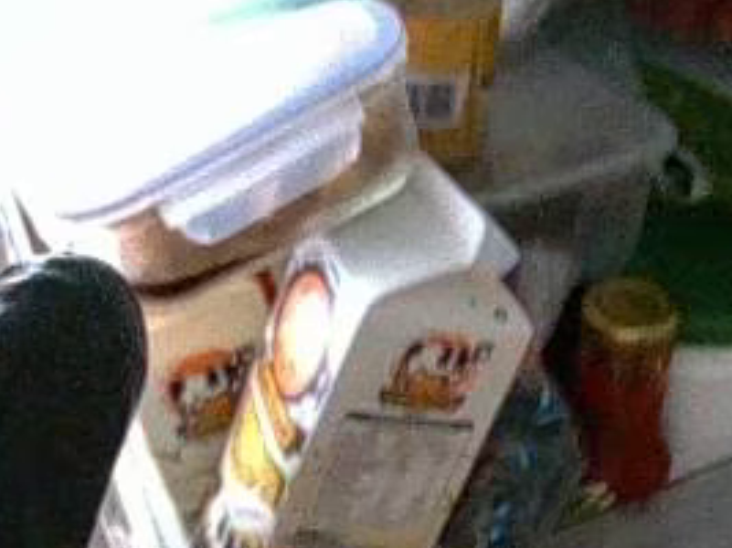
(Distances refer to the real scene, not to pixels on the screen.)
Could you work out the distance between the spot at 160,327 and the spot at 571,1? A rough figure will do.
26 centimeters.

Find a milk carton. Give the pixel, then the depth in cm.
363,426, 41 centimeters

What's the z-distance of the spot at 494,384 from the camera? A rough figure will do.
42 centimeters.

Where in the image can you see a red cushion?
Red cushion not visible.

